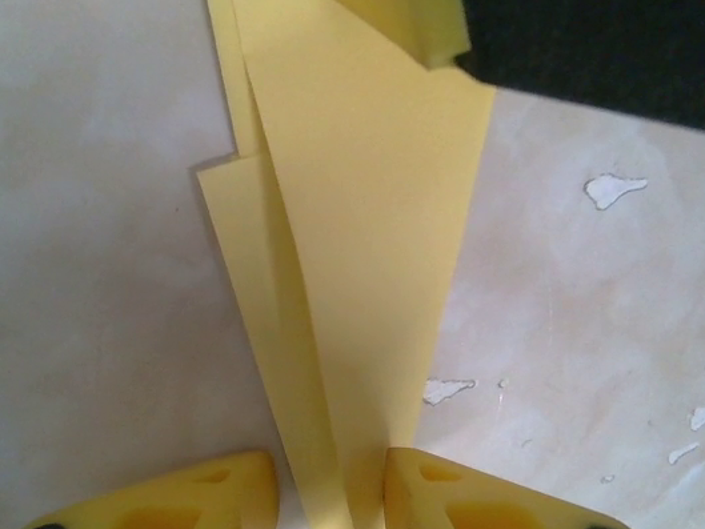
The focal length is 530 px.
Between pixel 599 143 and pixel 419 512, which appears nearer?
pixel 419 512

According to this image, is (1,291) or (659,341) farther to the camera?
(659,341)

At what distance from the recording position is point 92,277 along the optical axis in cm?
7.2

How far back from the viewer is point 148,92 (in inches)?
2.76

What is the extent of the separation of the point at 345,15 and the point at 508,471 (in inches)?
3.76

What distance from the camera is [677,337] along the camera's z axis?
0.13 metres

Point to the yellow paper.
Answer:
(361, 224)

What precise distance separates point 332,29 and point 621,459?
0.12 m

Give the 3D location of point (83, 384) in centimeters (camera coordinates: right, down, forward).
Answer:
(-4.0, 1.8, 7.4)

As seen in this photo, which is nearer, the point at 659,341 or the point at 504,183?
the point at 504,183

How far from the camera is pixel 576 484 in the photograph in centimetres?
12.4

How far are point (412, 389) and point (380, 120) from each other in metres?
0.05

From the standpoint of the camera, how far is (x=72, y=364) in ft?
0.24

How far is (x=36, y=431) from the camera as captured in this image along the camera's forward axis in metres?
0.07

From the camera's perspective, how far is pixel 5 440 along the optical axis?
71 millimetres

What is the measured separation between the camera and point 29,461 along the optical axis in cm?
7.3

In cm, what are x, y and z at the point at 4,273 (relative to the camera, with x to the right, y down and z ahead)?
(-4.7, 0.1, 6.7)
